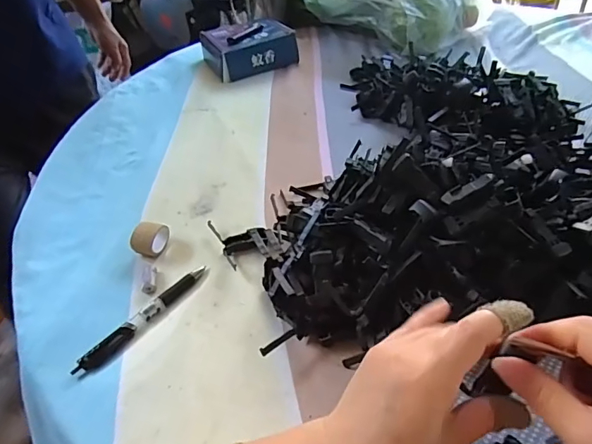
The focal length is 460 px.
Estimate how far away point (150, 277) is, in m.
0.447
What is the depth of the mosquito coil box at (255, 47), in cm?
84.3
